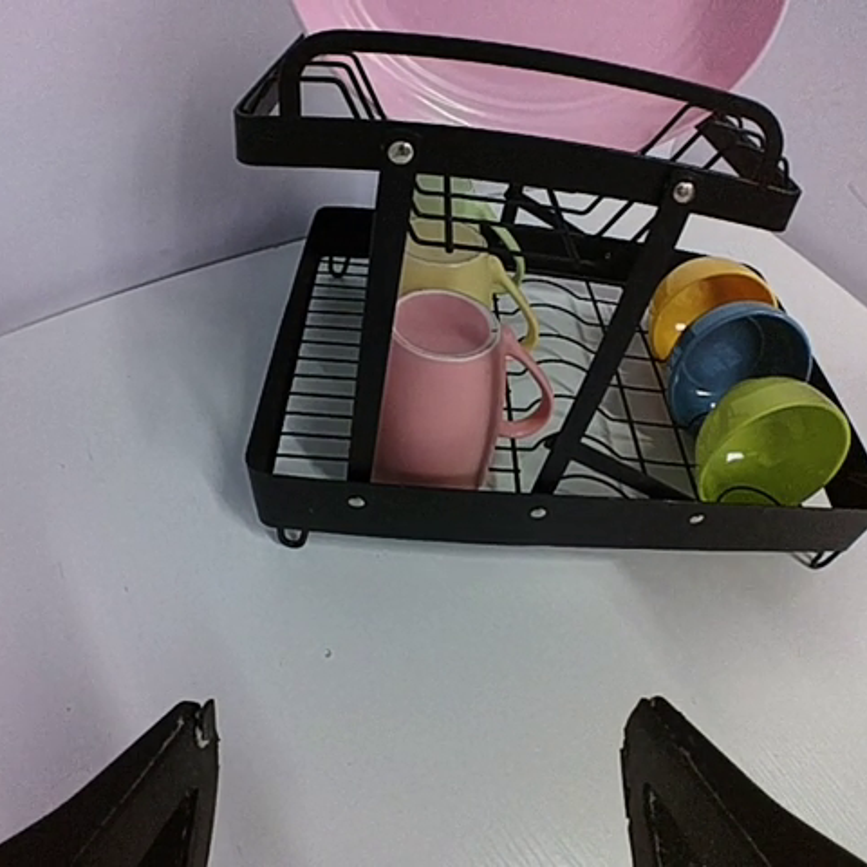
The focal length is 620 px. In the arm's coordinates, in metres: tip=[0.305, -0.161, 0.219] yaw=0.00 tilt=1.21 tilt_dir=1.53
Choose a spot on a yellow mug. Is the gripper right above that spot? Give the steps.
Yellow mug: at (472, 271)
Where the gripper would land: (370, 843)
Offset right in the image ≈ 0.037 m
Offset up in the image ≈ 0.276 m
Image right, in the arm's axes = (cos(yaw), sin(yaw)) = (cos(0.00), sin(0.00)) = (1.000, 0.000)
Image up, in the arm's axes = (-sin(yaw), cos(yaw)) = (0.000, 1.000)
Move = offset right * image right + offset up * image up = 0.037 * (1.000, 0.000) + 0.276 * (0.000, 1.000) = (0.037, 0.276) m
Goal = tip + move = (0.305, -0.161) + (0.037, 0.276) = (0.342, 0.115) m
Distance to move = sqrt(0.037^2 + 0.276^2) = 0.278 m
Lined up (within 0.02 m)? 0.278 >= 0.02, so no
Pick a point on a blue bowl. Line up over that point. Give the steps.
Blue bowl: at (741, 342)
Where the gripper would land: (370, 843)
Offset right in the image ≈ 0.251 m
Offset up in the image ≈ 0.303 m
Image right, in the arm's axes = (cos(yaw), sin(yaw)) = (cos(0.00), sin(0.00)) = (1.000, 0.000)
Image up, in the arm's axes = (-sin(yaw), cos(yaw)) = (0.000, 1.000)
Move = offset right * image right + offset up * image up = 0.251 * (1.000, 0.000) + 0.303 * (0.000, 1.000) = (0.251, 0.303) m
Goal = tip + move = (0.305, -0.161) + (0.251, 0.303) = (0.556, 0.142) m
Distance to move = sqrt(0.251^2 + 0.303^2) = 0.393 m
Lined up before moving (within 0.02 m)? 0.393 >= 0.02, so no
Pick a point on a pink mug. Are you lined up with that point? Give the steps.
Pink mug: at (441, 423)
Where the gripper would land: (370, 843)
Offset right in the image ≈ 0.022 m
Offset up in the image ≈ 0.184 m
Image right, in the arm's axes = (cos(yaw), sin(yaw)) = (cos(0.00), sin(0.00)) = (1.000, 0.000)
Image up, in the arm's axes = (-sin(yaw), cos(yaw)) = (0.000, 1.000)
Move = offset right * image right + offset up * image up = 0.022 * (1.000, 0.000) + 0.184 * (0.000, 1.000) = (0.022, 0.184) m
Goal = tip + move = (0.305, -0.161) + (0.022, 0.184) = (0.327, 0.023) m
Distance to move = sqrt(0.022^2 + 0.184^2) = 0.185 m
Lined up (within 0.02 m)? 0.185 >= 0.02, so no
